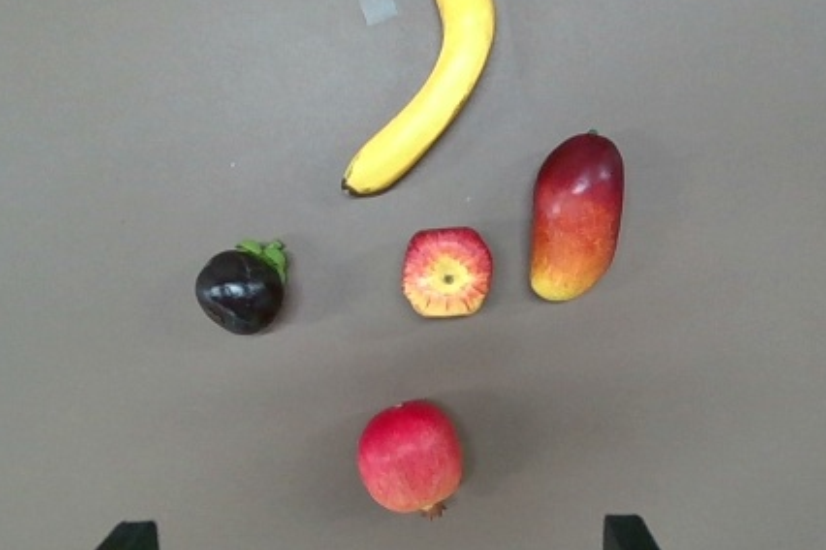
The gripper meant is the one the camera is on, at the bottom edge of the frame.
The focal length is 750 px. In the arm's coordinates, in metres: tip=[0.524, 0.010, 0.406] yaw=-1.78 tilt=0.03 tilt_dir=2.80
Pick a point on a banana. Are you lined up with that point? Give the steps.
Banana: at (392, 153)
Where the gripper would land: (422, 277)
Error right in the picture ~ -0.019 m
Error up in the picture ~ 0.085 m
Picture right, in the arm's axes = (cos(yaw), sin(yaw)) = (cos(-1.78), sin(-1.78)) = (-0.208, -0.978)
Picture up, in the arm's axes = (-sin(yaw), cos(yaw)) = (0.978, -0.208)
Move = error right * picture right + error up * picture up = -0.019 * (-0.208, -0.978) + 0.085 * (0.978, -0.208) = (0.087, 0.001) m
Goal = tip + move = (0.524, 0.010) + (0.087, 0.001) = (0.611, 0.011) m
Distance to move = sqrt(0.087**2 + 0.001**2) = 0.087 m
Lined up (within 0.02 m)? 0.087 >= 0.02, so no
